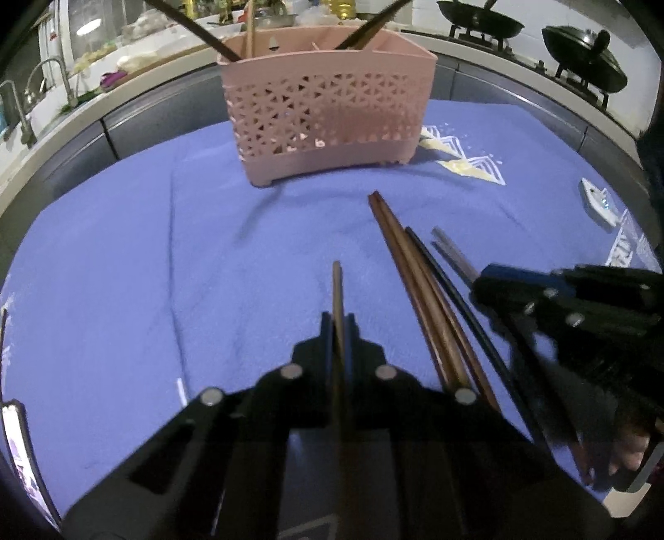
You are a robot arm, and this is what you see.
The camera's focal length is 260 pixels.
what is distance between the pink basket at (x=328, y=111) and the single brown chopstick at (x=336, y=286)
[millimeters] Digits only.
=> 121
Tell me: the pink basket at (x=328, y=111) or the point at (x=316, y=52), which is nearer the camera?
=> point at (x=316, y=52)
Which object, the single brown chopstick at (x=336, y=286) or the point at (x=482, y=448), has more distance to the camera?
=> single brown chopstick at (x=336, y=286)
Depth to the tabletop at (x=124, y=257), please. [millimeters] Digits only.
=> 151
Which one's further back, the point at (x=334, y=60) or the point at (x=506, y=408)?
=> point at (x=334, y=60)
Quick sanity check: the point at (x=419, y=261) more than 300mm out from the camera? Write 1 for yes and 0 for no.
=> 0
